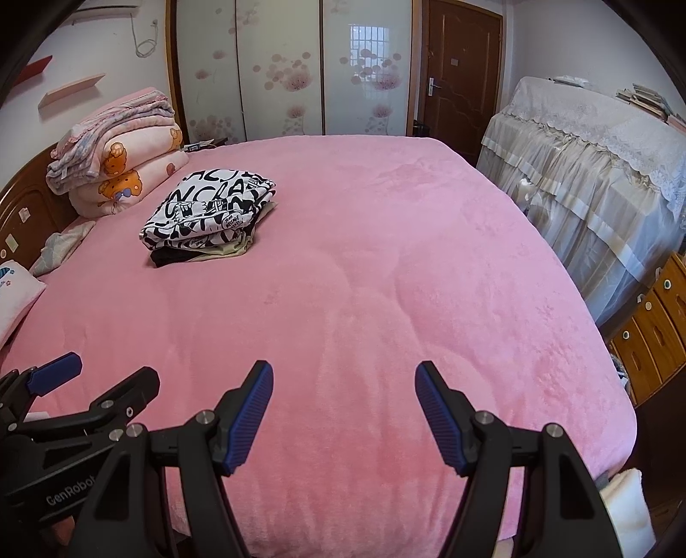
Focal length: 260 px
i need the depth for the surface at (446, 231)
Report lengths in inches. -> The camera is 22.5 in from the surface at (446, 231).
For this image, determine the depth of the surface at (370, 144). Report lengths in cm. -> I'd estimate 118.2 cm.
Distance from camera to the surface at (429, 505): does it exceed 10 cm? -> yep
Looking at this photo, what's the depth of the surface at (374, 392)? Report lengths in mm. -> Depth: 295 mm.
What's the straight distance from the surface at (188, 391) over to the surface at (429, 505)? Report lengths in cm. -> About 32.3 cm apart.
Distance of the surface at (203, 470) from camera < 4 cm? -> nope
